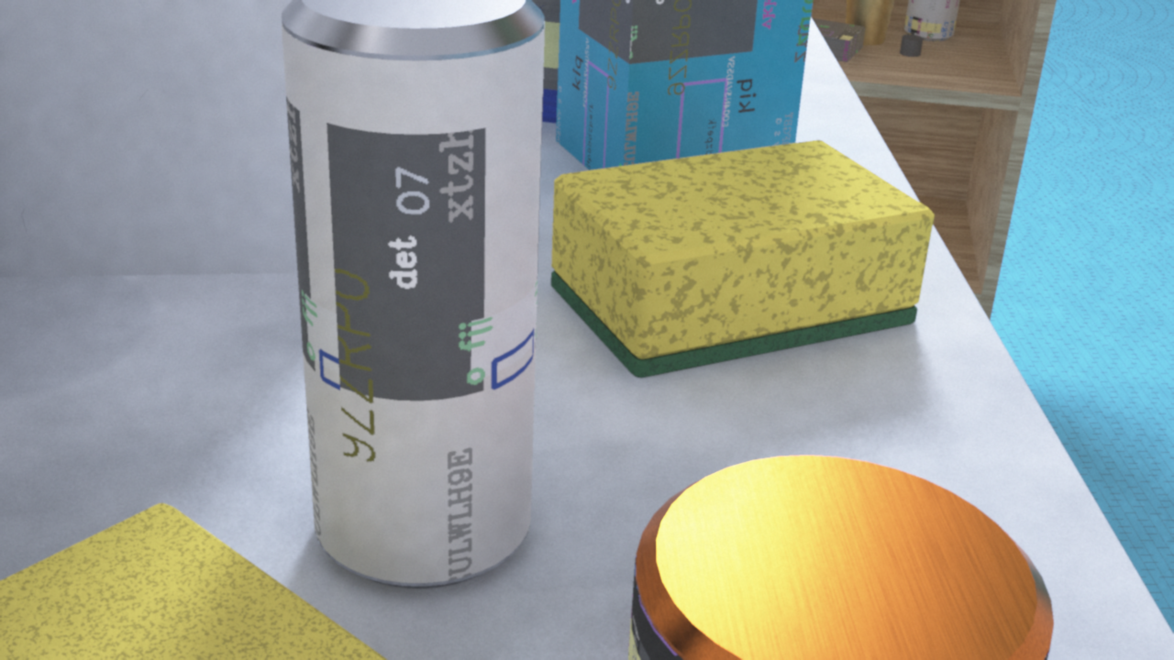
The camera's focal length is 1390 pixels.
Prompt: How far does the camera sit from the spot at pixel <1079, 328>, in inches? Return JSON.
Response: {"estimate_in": 89.3}

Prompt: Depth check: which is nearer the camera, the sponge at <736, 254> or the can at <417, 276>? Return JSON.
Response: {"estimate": "can"}

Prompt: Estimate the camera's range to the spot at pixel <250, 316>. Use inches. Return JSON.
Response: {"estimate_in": 17.2}

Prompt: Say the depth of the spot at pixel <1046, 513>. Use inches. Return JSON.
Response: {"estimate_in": 14.3}

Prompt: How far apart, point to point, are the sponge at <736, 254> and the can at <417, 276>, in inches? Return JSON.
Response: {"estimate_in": 5.8}

